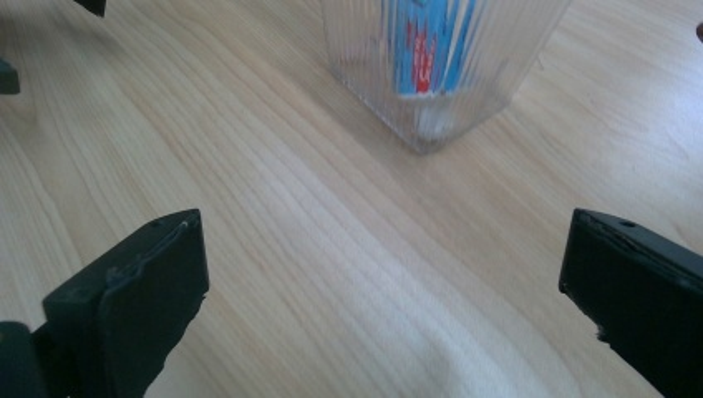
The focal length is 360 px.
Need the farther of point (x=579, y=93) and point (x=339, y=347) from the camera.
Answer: Point (x=579, y=93).
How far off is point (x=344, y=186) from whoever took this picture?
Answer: 20.1 cm.
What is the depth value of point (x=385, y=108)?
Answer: 22.1 cm.
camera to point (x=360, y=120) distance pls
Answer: 22.6 cm.
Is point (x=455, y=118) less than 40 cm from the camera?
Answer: Yep.
